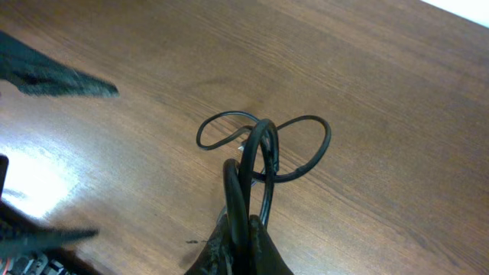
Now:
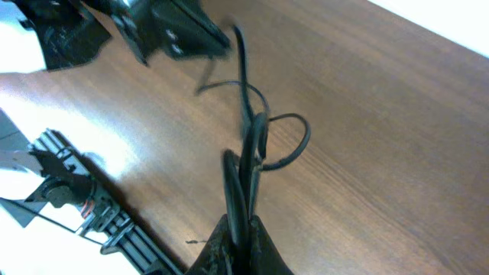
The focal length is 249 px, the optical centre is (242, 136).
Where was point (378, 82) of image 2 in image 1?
[333, 53]
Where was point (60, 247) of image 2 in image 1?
out of view
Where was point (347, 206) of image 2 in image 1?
[317, 203]
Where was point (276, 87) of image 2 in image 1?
[219, 75]
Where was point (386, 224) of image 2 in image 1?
[360, 216]
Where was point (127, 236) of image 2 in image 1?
out of view
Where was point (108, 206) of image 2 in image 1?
[31, 259]
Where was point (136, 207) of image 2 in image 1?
[71, 249]
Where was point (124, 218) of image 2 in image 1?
[56, 269]
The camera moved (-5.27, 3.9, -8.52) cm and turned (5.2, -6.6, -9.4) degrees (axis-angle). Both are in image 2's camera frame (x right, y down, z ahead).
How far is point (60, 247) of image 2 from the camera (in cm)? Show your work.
Match in image 1: out of view, so can't triangulate
Estimated depth: about 52.8 cm
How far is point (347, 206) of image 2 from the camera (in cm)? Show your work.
Match in image 1: (317, 203)
Lens distortion: small
Without the rotation = (317, 203) rotated by (-5.2, 6.6, 9.4) degrees = (337, 246)
Shift in y = 246 - 206 = 40 px
Pixels from centre = 246 - 136 = 110 px
Depth = (focal length * move down - pixels from centre * move ahead) / shift = (249 * 3.9 - 110 * (-8.52)) / 40 = (971.1 - (-937.2)) / 40 = 1908.3 / 40 = 47.7 cm
